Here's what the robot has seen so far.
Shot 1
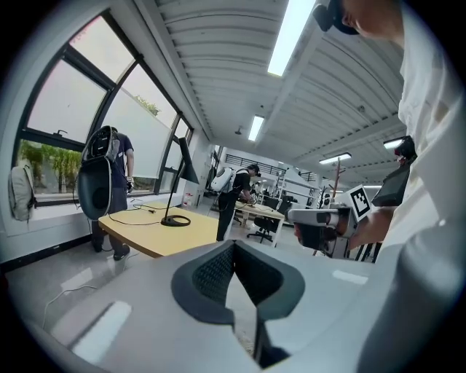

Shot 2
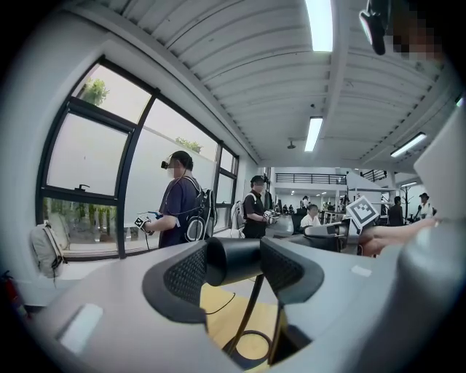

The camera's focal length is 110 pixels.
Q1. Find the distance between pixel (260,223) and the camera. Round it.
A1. 1.5 m.

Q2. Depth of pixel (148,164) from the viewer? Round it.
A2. 1.2 m.

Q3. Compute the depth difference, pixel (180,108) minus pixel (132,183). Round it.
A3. 0.4 m.

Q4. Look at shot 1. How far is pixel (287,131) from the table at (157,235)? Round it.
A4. 3.4 m.

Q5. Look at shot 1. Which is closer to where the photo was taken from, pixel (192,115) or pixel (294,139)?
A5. Pixel (192,115).

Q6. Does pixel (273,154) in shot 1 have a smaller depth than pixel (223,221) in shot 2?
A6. No.

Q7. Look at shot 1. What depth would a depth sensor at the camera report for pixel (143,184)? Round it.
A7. 2.0 m.

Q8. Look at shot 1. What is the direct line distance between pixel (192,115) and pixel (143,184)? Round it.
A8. 2.1 m.

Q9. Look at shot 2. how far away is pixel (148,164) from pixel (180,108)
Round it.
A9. 1.1 m.

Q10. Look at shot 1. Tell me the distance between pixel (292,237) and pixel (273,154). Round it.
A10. 3.3 m.

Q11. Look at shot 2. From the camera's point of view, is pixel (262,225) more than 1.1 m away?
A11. Yes.

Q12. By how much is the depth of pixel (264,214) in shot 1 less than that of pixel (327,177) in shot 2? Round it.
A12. 2.0 m.

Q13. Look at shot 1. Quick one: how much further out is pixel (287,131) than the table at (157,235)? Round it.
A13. 2.3 m.

